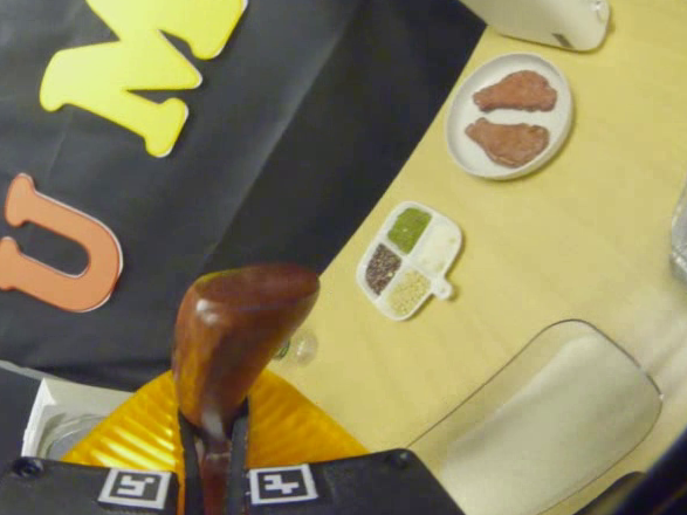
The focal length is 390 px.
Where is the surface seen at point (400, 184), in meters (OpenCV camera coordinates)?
(0.105, -0.139, 0.648)

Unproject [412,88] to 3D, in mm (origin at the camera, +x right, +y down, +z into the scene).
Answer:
(157, -351, 656)

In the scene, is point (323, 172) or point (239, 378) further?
point (323, 172)

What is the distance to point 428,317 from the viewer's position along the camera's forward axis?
0.50 metres

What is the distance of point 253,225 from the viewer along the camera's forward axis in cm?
71.9

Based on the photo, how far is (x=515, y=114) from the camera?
45.7 cm

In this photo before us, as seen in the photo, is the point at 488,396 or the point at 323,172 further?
the point at 323,172

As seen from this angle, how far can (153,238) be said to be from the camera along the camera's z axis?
67.8 centimetres

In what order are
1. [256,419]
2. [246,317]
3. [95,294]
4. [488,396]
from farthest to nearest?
[95,294], [488,396], [256,419], [246,317]

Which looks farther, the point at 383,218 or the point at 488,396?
the point at 383,218

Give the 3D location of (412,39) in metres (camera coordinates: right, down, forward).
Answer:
(0.171, -0.446, 0.602)

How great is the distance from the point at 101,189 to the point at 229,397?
68.4 centimetres

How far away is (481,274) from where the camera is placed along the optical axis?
46.1 cm

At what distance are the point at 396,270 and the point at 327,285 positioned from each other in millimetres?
190

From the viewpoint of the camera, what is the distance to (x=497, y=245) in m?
0.45

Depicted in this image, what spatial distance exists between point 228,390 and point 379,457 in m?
0.04

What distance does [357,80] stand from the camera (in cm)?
61.8

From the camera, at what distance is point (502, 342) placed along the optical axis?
39.9 cm

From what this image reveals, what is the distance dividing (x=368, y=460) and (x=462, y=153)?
1.695ft

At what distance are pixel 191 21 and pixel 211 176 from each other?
0.33m

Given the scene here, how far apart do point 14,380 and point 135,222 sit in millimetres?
574

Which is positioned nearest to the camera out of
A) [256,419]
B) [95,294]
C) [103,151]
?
[256,419]

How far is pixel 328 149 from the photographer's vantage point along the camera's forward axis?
67.6 cm
